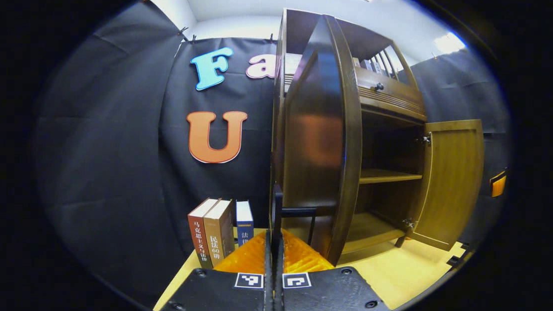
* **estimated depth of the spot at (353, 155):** 114 millimetres
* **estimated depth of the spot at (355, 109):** 113 millimetres
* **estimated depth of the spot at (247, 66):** 758 millimetres
